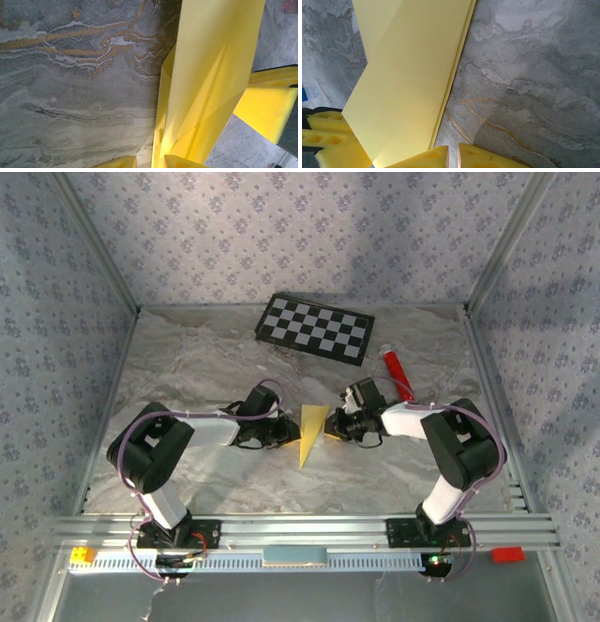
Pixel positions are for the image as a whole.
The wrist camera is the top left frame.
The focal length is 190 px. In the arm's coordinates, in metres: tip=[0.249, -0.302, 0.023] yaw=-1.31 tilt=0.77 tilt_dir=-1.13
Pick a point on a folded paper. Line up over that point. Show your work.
Folded paper: at (213, 73)
Spot straight below the gripper: (137, 156)
Error right in the picture ~ 0.055 m
Error up in the picture ~ 0.037 m
Picture right, in the arm's axes = (cos(yaw), sin(yaw)) = (cos(-1.31), sin(-1.31)) = (0.258, -0.966)
Picture up, in the arm's axes = (-sin(yaw), cos(yaw)) = (0.966, 0.258)
Move = error right * picture right + error up * picture up = 0.055 * (0.258, -0.966) + 0.037 * (0.966, 0.258) = (0.050, -0.044) m
New position = tip + move = (0.249, -0.302) + (0.050, -0.044) = (0.299, -0.346) m
Length of the move = sqrt(0.050**2 + (-0.044)**2) = 0.067 m
Already lined up (within 0.02 m)? 0.067 >= 0.02, so no
